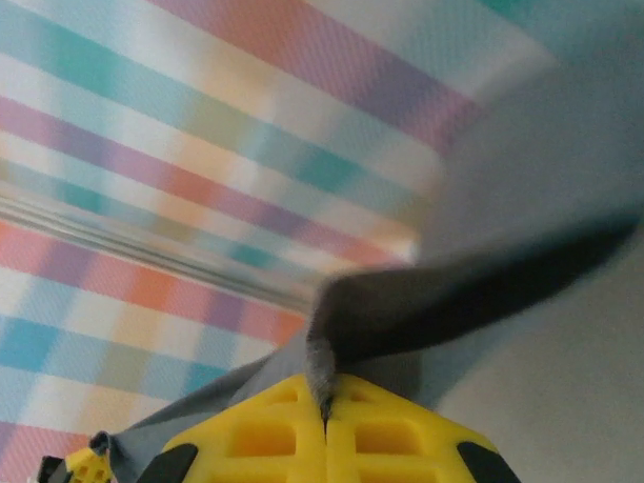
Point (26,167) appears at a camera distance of 72.4 cm.
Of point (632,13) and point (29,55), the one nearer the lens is point (632,13).
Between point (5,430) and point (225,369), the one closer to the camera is point (5,430).
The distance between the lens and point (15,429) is 70.8 cm.
